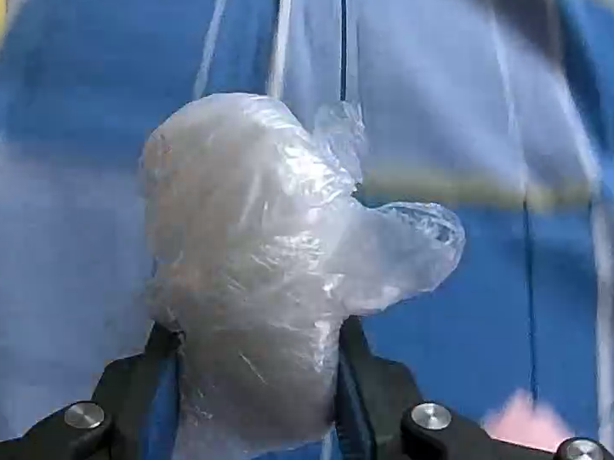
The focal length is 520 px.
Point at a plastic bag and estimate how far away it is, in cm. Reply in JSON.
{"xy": [264, 245], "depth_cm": 8.7}
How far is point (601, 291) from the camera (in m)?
0.209
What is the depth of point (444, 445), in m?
0.065
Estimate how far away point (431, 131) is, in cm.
25.2
